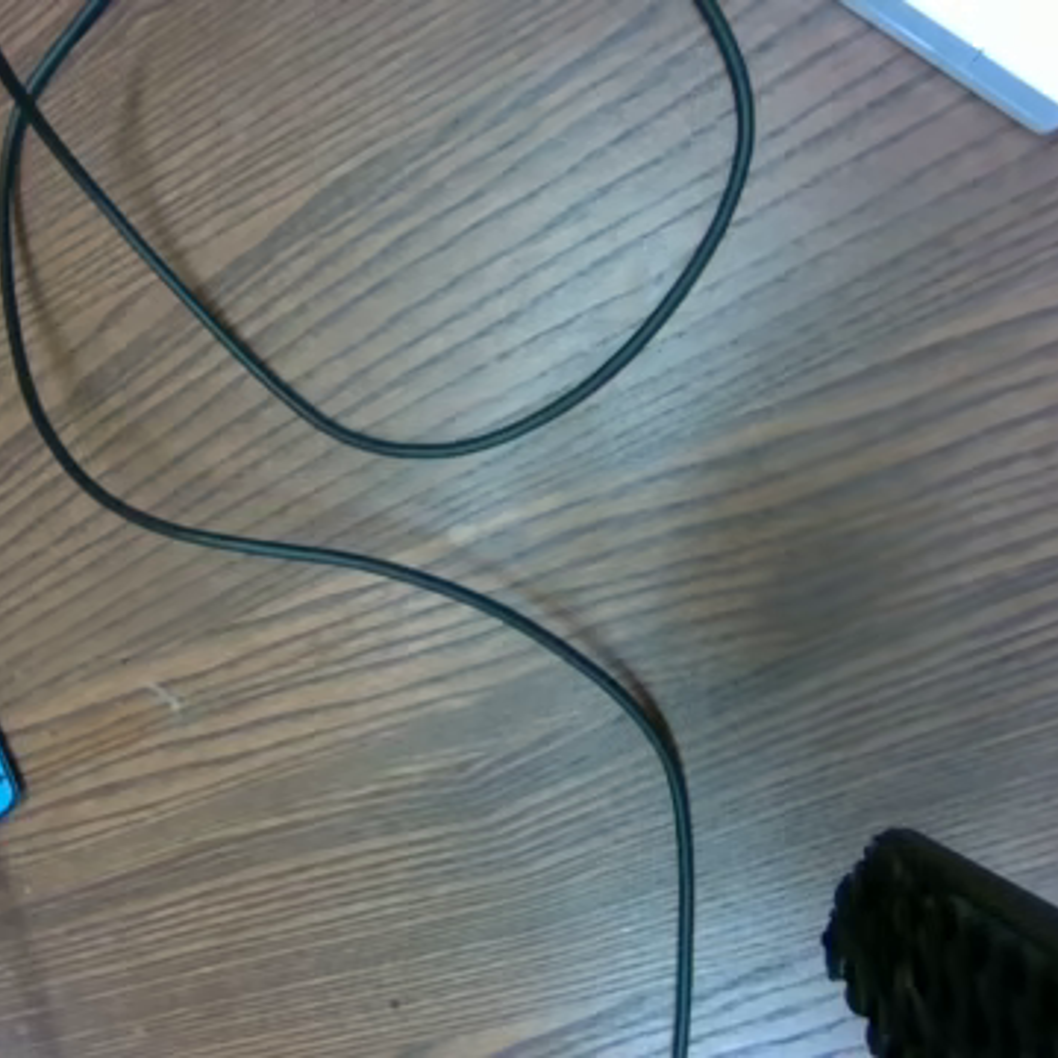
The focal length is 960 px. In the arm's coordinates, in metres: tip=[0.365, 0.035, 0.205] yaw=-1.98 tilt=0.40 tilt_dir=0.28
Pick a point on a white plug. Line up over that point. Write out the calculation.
White plug: at (1044, 54)
Spot straight below the gripper: (581, 560)
Offset right in the picture ≈ 0.110 m
Offset up in the picture ≈ 0.134 m
Picture right, in the arm's axes = (cos(yaw), sin(yaw)) = (cos(-1.98), sin(-1.98)) = (-0.398, -0.917)
Picture up, in the arm's axes = (-sin(yaw), cos(yaw)) = (0.917, -0.398)
Move = offset right * picture right + offset up * picture up = 0.110 * (-0.398, -0.917) + 0.134 * (0.917, -0.398) = (0.079, -0.154) m
Target = tip + move = (0.365, 0.035) + (0.079, -0.154) = (0.444, -0.119) m
Distance to move = sqrt(0.079^2 + (-0.154)^2) = 0.173 m
Lined up before moving (within 0.02 m)? 0.173 >= 0.02, so no
